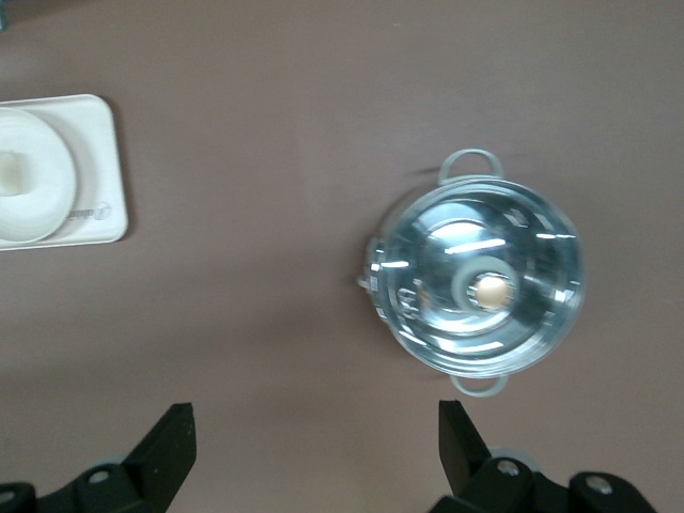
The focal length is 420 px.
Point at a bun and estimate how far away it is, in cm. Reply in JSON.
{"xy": [12, 172], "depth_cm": 62.6}
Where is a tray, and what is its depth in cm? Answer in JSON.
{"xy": [99, 160], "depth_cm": 62.0}
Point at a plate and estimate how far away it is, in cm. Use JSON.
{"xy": [43, 202], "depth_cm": 63.4}
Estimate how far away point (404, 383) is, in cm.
65.0
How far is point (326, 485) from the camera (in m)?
0.685
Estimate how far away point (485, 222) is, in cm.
58.7
